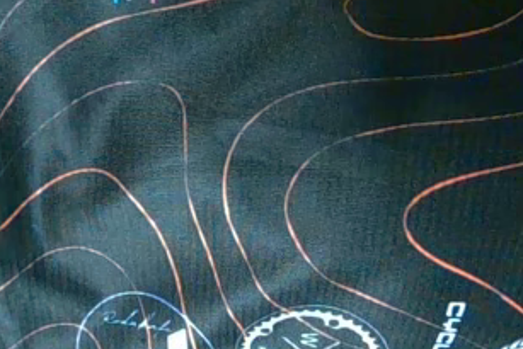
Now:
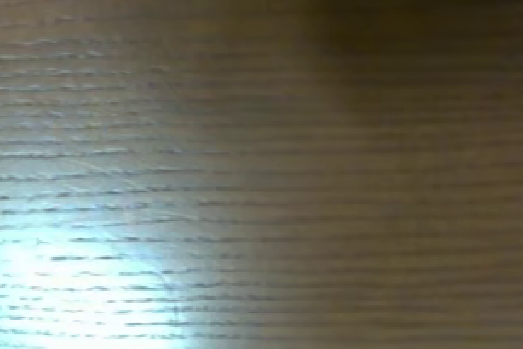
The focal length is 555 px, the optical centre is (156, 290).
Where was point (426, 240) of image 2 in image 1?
out of view
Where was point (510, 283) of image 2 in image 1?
out of view
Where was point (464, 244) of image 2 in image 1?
out of view
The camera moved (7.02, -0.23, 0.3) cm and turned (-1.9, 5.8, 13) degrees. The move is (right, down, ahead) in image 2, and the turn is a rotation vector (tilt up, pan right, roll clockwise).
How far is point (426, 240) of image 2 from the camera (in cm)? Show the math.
Match in image 1: out of view, so can't triangulate
Depth by eye ≈ 17.1 cm
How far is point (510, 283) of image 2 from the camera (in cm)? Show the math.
Match in image 1: out of view, so can't triangulate
Depth by eye ≈ 17.7 cm
